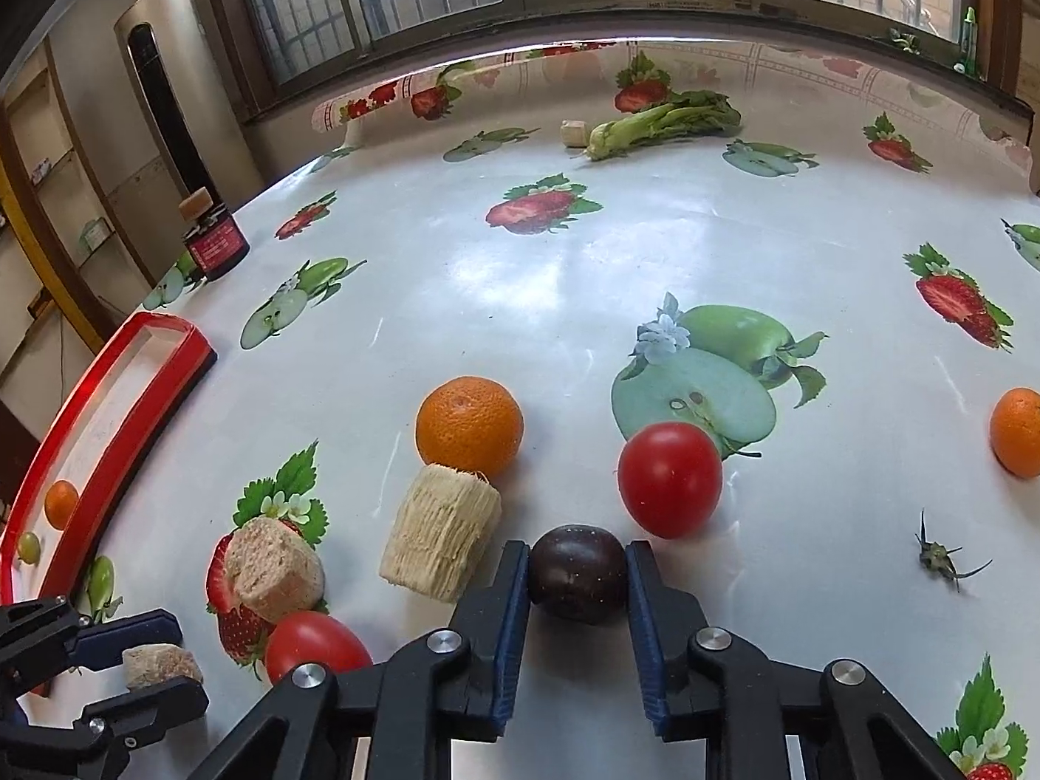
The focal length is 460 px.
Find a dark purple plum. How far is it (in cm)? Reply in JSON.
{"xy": [577, 574], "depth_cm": 10.9}
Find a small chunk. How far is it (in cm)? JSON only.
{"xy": [574, 131], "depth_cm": 31.9}
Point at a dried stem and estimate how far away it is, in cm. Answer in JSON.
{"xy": [939, 558], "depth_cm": 11.1}
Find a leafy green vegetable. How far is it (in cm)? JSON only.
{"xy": [665, 122], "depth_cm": 30.7}
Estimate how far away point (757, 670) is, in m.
0.070
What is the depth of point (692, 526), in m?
0.121
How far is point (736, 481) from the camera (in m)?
0.141
